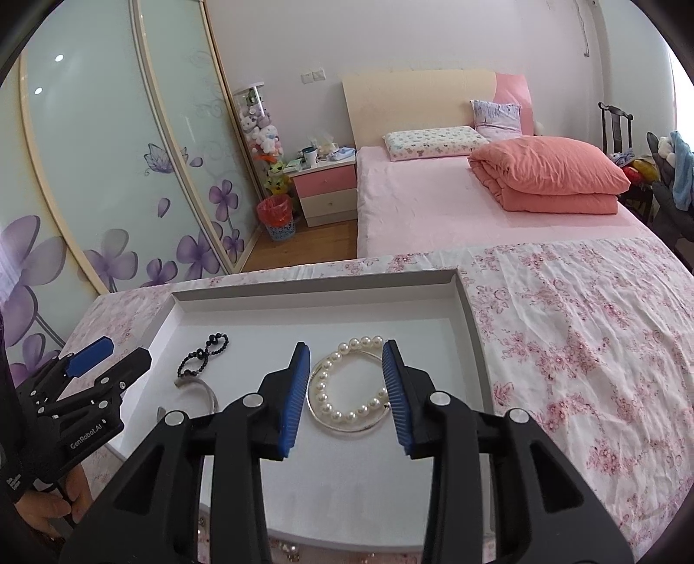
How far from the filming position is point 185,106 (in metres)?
1.154

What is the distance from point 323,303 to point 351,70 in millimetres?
2009

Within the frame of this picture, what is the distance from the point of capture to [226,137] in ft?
5.379

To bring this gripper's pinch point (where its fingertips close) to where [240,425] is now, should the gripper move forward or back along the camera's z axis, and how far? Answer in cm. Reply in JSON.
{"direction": "back", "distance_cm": 6.5}

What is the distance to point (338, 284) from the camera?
24.7cm

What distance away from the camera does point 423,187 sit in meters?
1.152

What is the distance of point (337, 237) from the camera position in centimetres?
181.5

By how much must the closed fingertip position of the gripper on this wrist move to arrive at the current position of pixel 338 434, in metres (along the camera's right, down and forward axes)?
(-0.007, 0.069, 0.034)

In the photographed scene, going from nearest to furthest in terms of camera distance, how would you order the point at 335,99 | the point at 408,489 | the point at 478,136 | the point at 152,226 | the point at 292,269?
1. the point at 408,489
2. the point at 292,269
3. the point at 152,226
4. the point at 478,136
5. the point at 335,99

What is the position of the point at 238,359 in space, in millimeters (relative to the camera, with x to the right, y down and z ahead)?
(-102, 74, 231)

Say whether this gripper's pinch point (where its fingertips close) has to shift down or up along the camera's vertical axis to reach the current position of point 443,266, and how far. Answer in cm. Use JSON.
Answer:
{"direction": "up", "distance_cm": 5.3}

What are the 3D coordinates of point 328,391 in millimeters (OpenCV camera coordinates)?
(-14, 83, 192)

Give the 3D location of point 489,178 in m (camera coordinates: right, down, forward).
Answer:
(0.667, -0.481, 1.056)

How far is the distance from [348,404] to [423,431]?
12.6 centimetres

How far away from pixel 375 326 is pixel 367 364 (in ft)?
0.127

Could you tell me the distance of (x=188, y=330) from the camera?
0.275m

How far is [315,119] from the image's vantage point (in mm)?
1777

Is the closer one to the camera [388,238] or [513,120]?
[388,238]

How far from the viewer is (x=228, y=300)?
0.910 ft

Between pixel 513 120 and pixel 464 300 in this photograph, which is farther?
pixel 513 120

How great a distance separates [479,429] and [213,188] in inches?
71.55

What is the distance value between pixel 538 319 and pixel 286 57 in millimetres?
2202

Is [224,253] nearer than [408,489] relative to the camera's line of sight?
No

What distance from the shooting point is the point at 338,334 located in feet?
0.766

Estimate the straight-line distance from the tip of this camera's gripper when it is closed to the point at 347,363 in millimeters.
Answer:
84

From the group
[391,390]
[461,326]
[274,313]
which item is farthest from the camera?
[274,313]

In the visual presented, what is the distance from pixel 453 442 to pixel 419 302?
0.603ft
